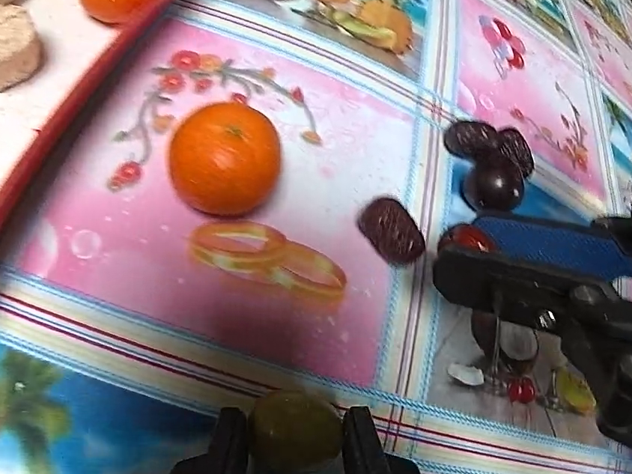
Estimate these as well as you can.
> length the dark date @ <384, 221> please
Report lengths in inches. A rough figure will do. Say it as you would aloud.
one inch
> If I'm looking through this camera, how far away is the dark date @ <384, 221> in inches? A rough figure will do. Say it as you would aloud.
six inches
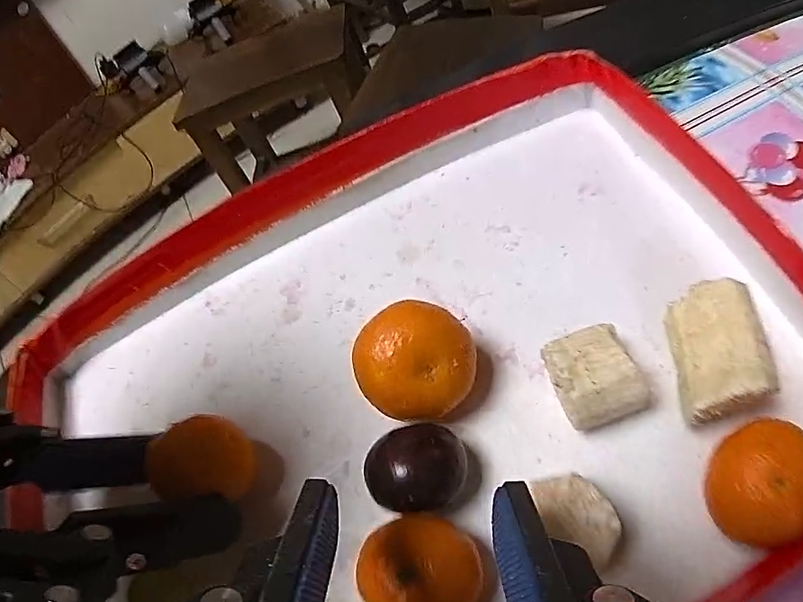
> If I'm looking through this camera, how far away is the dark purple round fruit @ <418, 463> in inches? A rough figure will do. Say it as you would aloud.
six inches
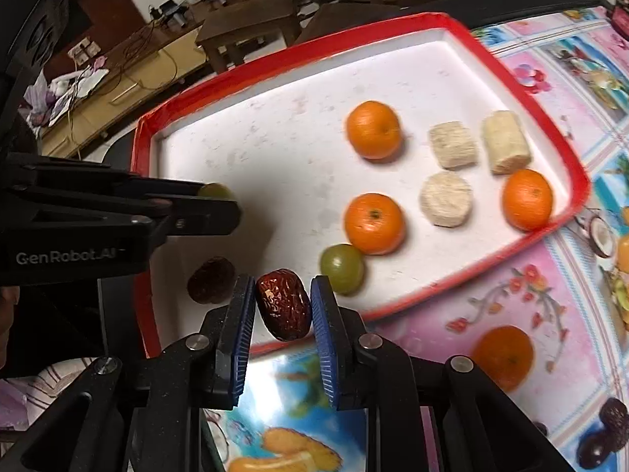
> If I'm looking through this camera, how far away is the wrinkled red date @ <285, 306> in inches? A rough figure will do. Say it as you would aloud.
four inches
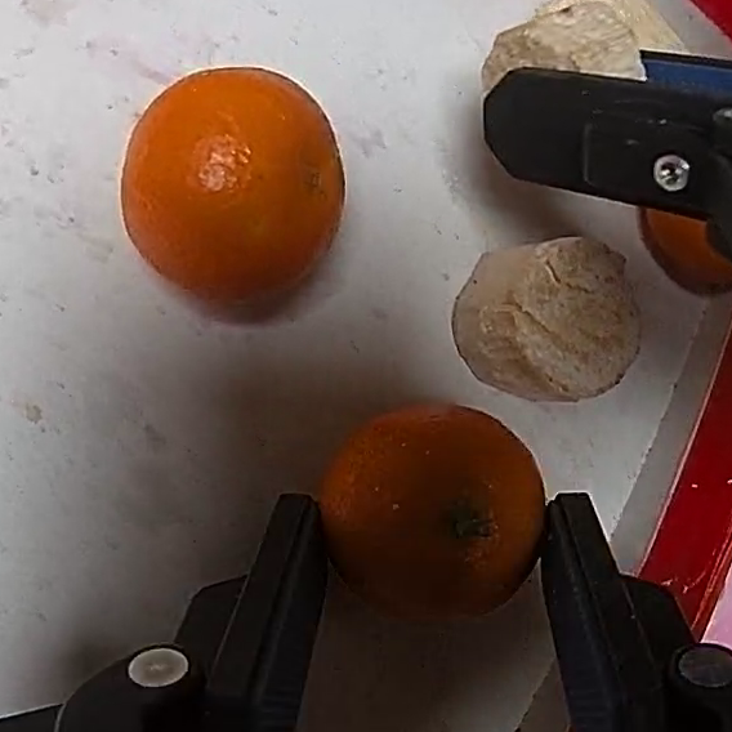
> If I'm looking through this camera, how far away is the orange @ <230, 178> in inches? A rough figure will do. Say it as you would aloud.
four inches
